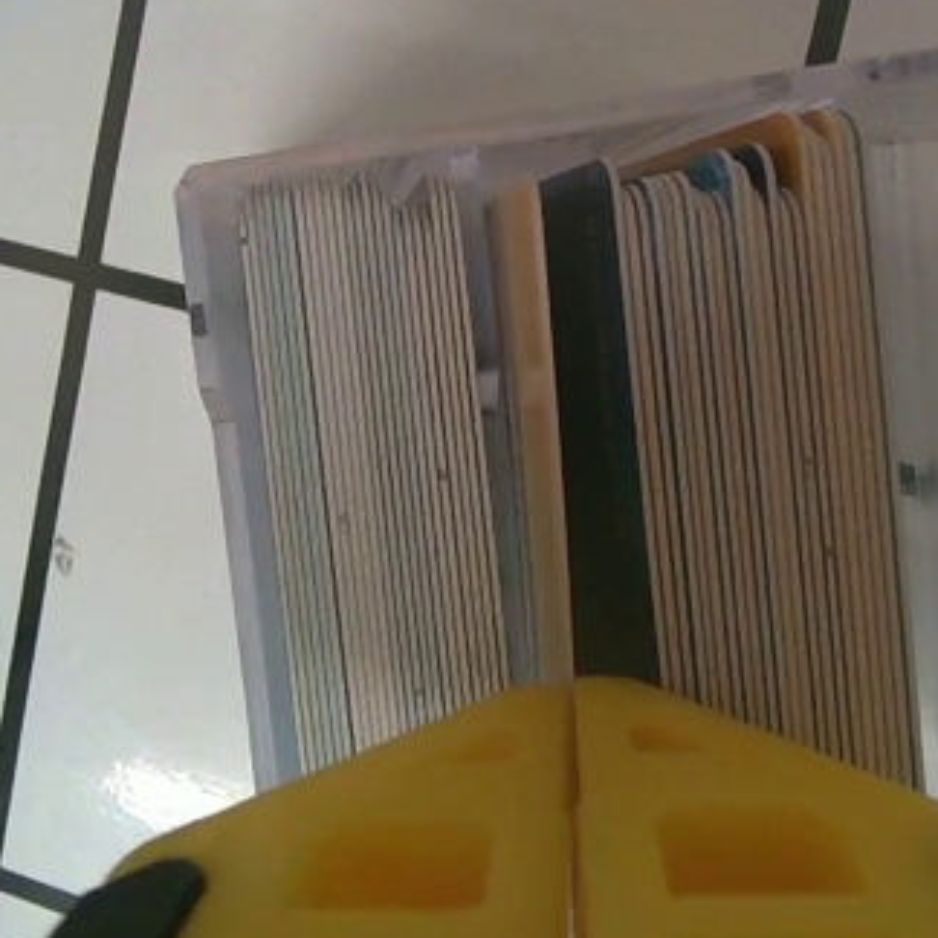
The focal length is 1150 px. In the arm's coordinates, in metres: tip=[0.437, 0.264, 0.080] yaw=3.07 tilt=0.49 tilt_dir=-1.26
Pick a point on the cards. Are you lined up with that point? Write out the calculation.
Cards: at (739, 453)
Where the gripper would land: (668, 562)
Gap right in the image ≈ 0.014 m
Gap up in the image ≈ 0.023 m
Image right, in the arm's axes = (cos(yaw), sin(yaw)) = (cos(3.07), sin(3.07)) = (-0.997, 0.072)
Image up, in the arm's axes = (-sin(yaw), cos(yaw)) = (-0.072, -0.997)
Move = gap right · image right + gap up · image up = 0.014 · (-0.997, 0.072) + 0.023 · (-0.072, -0.997) = (-0.016, -0.022) m
Target = tip + move = (0.437, 0.264) + (-0.016, -0.022) = (0.421, 0.242) m
Length of the move = √((-0.016)² + (-0.022)²) = 0.027 m
Lined up (within 0.02 m)? 0.027 ≥ 0.02, so no
